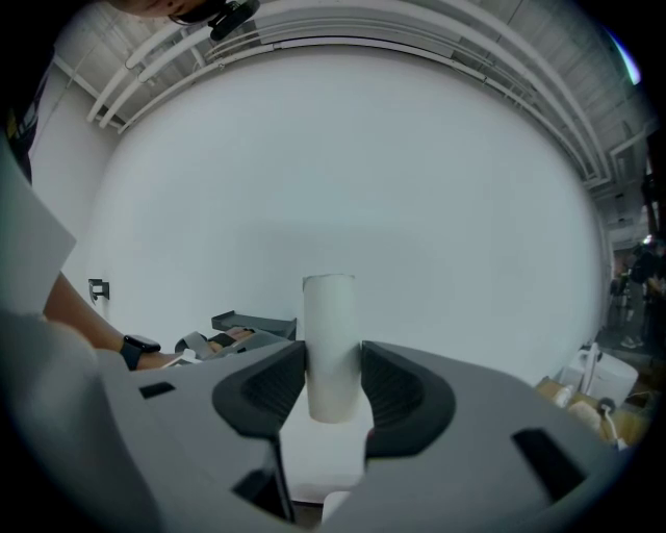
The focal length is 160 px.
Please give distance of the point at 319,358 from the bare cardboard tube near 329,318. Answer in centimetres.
3.1 cm
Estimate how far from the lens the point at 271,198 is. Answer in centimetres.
38.1 cm
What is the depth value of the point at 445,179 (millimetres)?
376 mm
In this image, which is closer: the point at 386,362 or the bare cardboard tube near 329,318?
the point at 386,362
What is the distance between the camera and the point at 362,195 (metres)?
0.376 m
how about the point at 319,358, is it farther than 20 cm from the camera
no
